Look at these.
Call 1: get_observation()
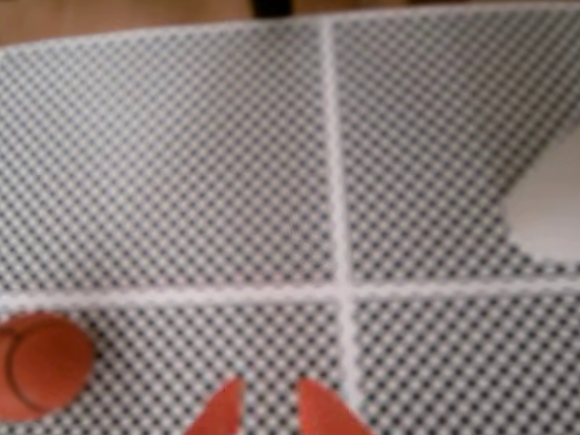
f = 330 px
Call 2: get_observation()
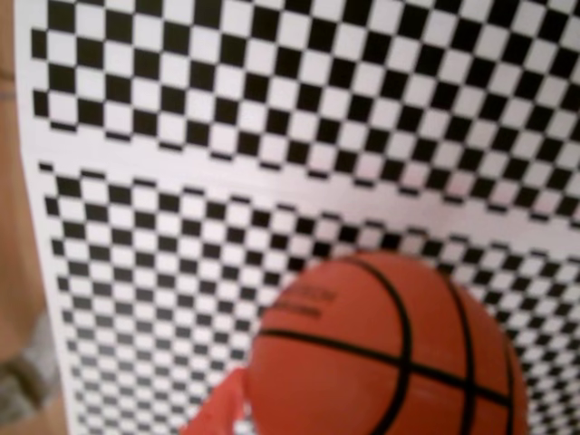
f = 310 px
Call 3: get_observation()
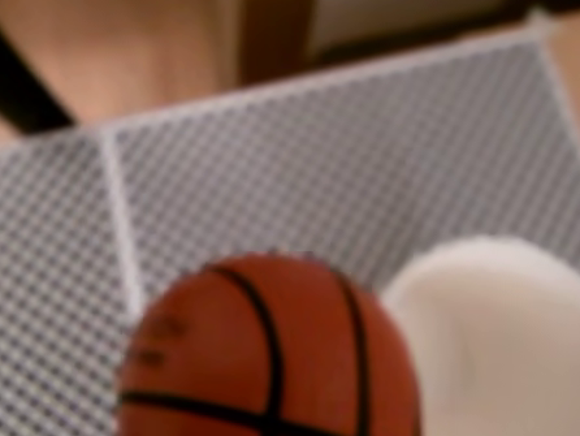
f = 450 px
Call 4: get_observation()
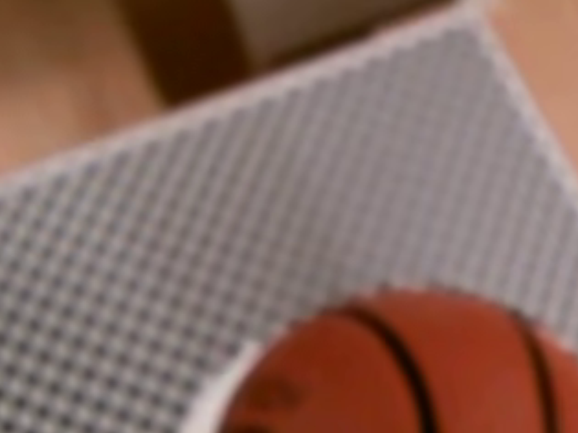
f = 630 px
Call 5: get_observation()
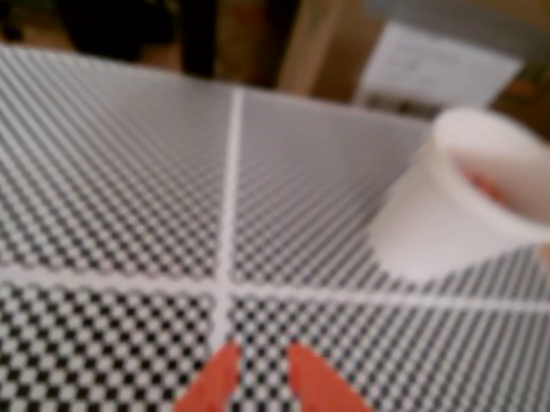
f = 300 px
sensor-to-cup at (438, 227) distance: 16.1 centimetres
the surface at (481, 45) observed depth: 40.0 centimetres
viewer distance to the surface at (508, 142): 18.7 centimetres
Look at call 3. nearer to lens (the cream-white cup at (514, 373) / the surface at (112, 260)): the cream-white cup at (514, 373)
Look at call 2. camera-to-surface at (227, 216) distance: 9.2 centimetres
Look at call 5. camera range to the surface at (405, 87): 45.8 centimetres
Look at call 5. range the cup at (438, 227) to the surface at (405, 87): 37.4 centimetres
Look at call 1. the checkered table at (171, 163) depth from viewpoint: 23.4 centimetres
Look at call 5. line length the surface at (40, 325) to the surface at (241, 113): 20.5 centimetres
